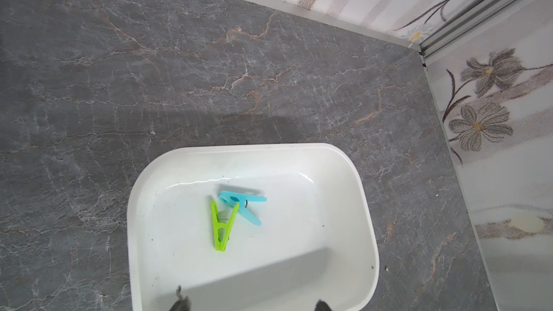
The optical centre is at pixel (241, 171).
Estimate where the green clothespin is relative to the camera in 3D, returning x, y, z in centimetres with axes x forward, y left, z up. 24.9, 2.6, -5.2
